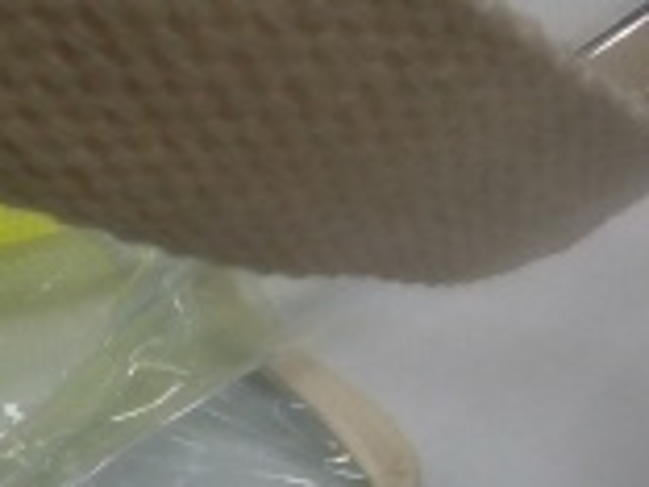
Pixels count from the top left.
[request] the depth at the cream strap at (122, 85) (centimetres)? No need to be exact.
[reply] 5 cm
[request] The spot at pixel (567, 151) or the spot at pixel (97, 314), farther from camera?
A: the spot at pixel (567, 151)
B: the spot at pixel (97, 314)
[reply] B: the spot at pixel (97, 314)
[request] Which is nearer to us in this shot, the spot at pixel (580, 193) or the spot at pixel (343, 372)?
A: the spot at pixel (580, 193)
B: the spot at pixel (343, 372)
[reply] A: the spot at pixel (580, 193)
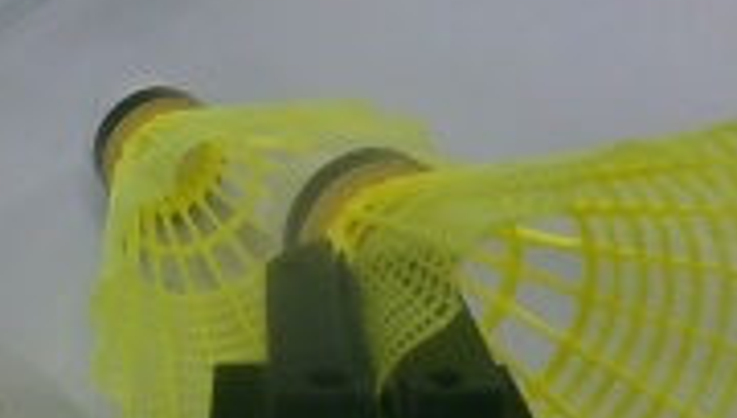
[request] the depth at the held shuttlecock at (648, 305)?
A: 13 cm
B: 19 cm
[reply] A: 13 cm
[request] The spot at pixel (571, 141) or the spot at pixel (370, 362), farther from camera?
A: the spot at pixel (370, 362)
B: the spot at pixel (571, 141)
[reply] B: the spot at pixel (571, 141)
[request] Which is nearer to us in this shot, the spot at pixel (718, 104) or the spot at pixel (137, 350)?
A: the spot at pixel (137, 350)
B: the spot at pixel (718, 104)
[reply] A: the spot at pixel (137, 350)
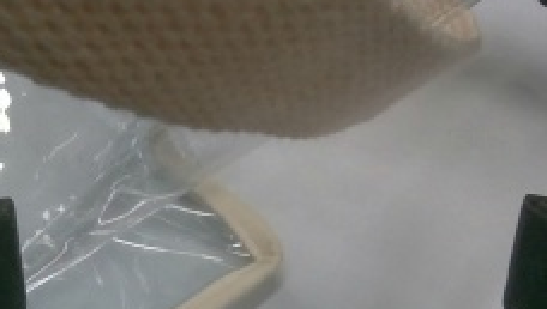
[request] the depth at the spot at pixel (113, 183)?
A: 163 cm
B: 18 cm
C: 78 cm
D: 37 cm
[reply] B: 18 cm
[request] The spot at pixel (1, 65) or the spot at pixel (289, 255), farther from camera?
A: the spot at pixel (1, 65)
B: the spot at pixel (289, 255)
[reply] B: the spot at pixel (289, 255)
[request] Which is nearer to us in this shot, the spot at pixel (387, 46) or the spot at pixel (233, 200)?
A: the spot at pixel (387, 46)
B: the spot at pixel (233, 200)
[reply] A: the spot at pixel (387, 46)
